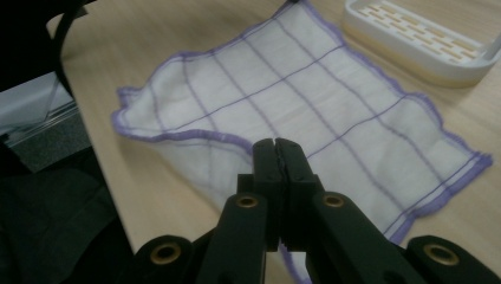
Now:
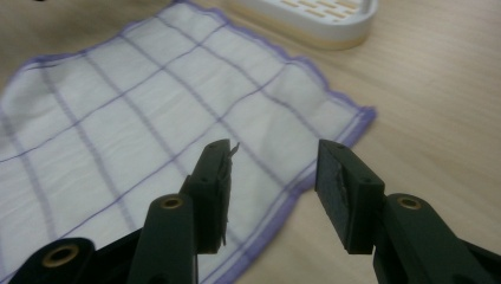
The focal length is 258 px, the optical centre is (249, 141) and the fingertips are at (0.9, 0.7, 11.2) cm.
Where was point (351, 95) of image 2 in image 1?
[464, 138]
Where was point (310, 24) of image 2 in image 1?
[426, 59]
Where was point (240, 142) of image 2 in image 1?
[359, 162]
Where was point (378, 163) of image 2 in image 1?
[493, 207]
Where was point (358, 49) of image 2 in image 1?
[471, 90]
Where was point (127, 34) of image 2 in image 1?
[248, 38]
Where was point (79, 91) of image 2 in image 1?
[209, 87]
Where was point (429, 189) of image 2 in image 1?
out of view
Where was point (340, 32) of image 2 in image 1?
[457, 73]
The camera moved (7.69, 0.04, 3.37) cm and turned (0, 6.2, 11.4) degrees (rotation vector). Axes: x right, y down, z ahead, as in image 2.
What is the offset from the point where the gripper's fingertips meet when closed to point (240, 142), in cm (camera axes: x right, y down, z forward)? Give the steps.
Same point in image 1: (359, 162)
Lens distortion: small
Corrected for the turn = (359, 162) rotated by (0, -6.2, -11.4) degrees = (329, 143)
Parallax in x = 329 - 240 = 89 px
Pixels from centre = 329 - 249 = 80 px
Depth = (focal length * move right - pixels from centre * move ahead) / parallax = (258 * 7.69 - 80 * 3.37) / 89 = (1984.02 - 269.6) / 89 = 1714.42 / 89 = 19.3 cm
Right of the camera = (x - centre x) * depth / focal length = (240 - 249) * 19.3 / 258 = -0.7 cm
Down from the camera = (y - centre y) * depth / focal length = (142 - 141) * 19.3 / 258 = 0.1 cm
Offset = (right, down, depth) - fingertips = (-0.7, 0.1, 19.3) - (0.9, 0.7, 11.2) = (-1.6, -0.6, 8.1) cm
Between the fingers? no
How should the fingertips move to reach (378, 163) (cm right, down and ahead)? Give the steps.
Same point in image 1: (493, 207)
Lens distortion: small
Corrected for the turn = (493, 207) rotated by (0, -6.2, -11.4) degrees = (452, 159)
Parallax in x = 452 - 378 = 74 px
Pixels from centre = 452 - 249 = 203 px
Depth = (focal length * move right - pixels from centre * move ahead) / parallax = (258 * 7.69 - 203 * 3.37) / 74 = (1984.02 - 684.11) / 74 = 1299.91 / 74 = 17.6 cm
Right of the camera = (x - centre x) * depth / focal length = (378 - 249) * 17.6 / 258 = 8.8 cm
Down from the camera = (y - centre y) * depth / focal length = (163 - 141) * 17.6 / 258 = 1.5 cm
Offset = (right, down, depth) - fingertips = (8.8, 1.5, 17.6) - (0.9, 0.7, 11.2) = (7.9, 0.8, 6.4) cm
Between the fingers? no
